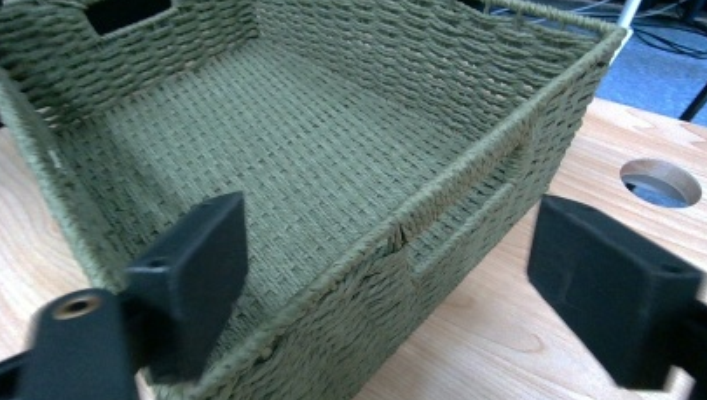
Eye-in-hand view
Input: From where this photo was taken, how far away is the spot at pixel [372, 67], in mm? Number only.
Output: 350
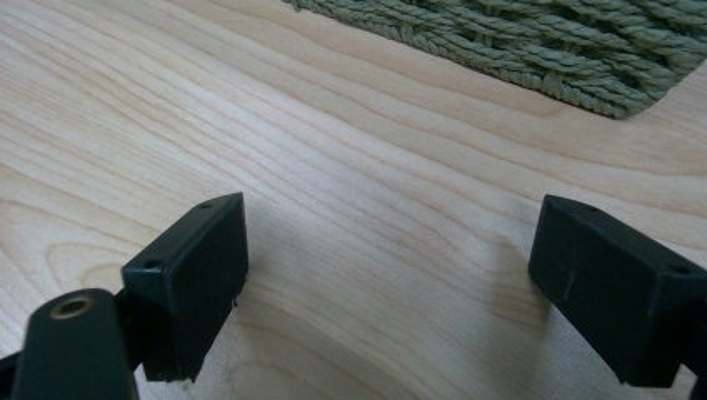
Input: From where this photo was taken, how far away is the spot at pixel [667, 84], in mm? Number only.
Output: 108
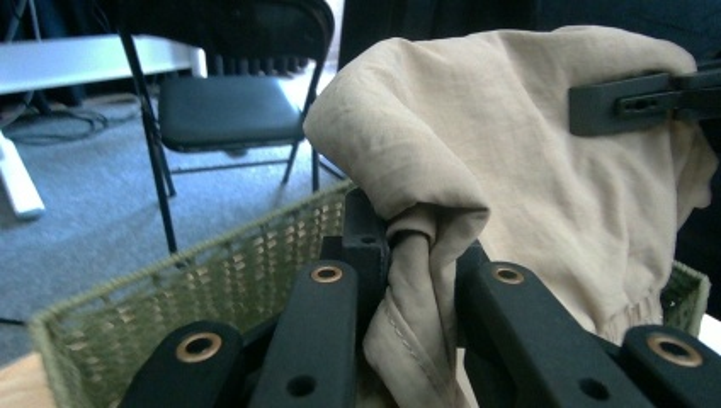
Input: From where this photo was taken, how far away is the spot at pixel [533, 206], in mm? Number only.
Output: 169
